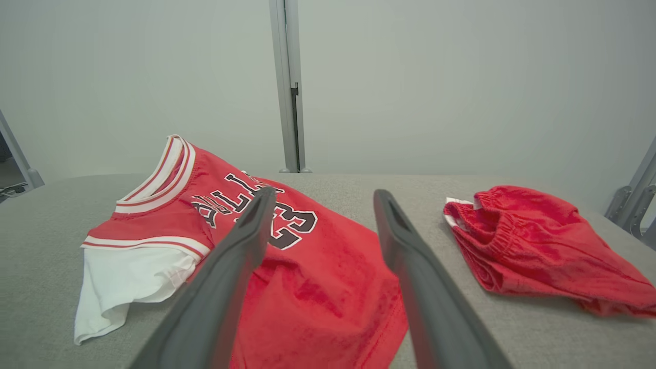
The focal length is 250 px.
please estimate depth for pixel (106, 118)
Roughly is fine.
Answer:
About 78 centimetres.
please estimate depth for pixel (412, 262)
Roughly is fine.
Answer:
About 7 centimetres.
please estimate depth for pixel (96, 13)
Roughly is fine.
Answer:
About 64 centimetres.
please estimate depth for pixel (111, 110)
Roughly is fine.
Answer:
About 77 centimetres.
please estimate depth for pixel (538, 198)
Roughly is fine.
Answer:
About 30 centimetres.
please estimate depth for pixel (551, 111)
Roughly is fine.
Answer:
About 64 centimetres.
